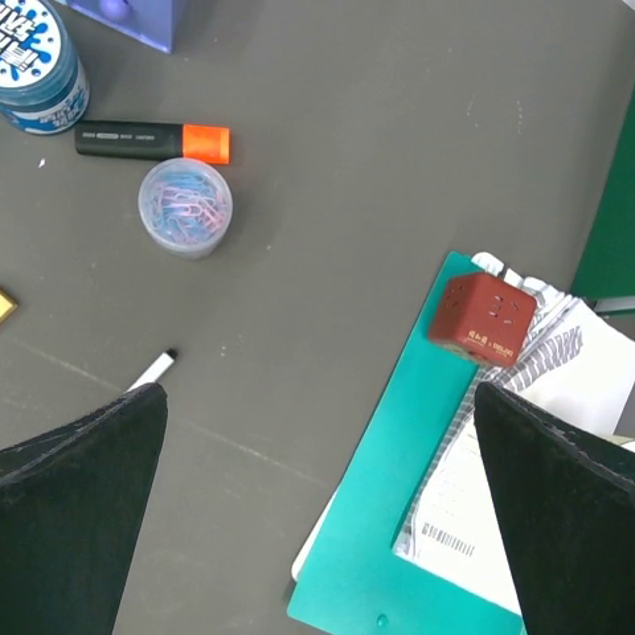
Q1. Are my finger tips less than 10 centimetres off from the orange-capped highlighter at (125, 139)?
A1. no

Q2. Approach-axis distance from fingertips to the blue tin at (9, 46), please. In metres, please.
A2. In the gripper's forward direction, the gap from the tips to the blue tin at (9, 46) measures 0.230 metres.

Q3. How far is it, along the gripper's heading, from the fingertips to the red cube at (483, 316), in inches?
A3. The approach-axis offset between the TCP and the red cube at (483, 316) is 6.5 inches.

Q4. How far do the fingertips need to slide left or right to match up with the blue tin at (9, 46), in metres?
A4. Measured left/right from the fingertips, the blue tin at (9, 46) sits 0.181 metres to the left.

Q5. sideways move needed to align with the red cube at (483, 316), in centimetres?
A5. For the fingers to line up with the red cube at (483, 316), the hand should shift 11.5 centimetres to the right.

